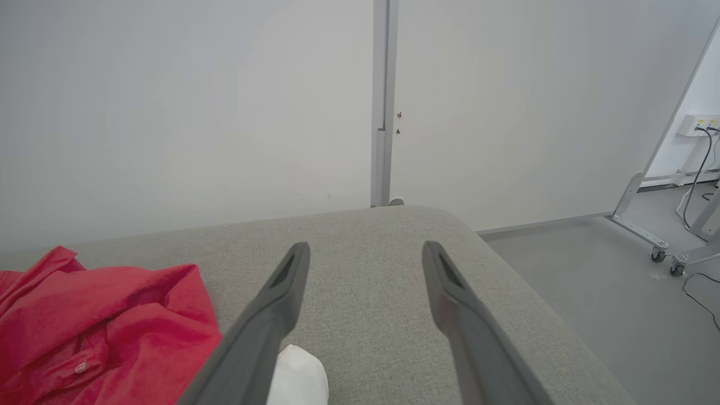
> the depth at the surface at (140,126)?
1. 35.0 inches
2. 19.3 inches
2
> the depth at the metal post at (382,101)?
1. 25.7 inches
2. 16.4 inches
1
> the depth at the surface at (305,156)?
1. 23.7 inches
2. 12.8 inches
1
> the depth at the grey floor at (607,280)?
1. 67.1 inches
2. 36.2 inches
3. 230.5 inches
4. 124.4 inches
2
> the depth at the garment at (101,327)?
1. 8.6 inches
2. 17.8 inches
1
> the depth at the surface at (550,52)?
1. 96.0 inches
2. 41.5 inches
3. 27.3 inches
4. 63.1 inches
3
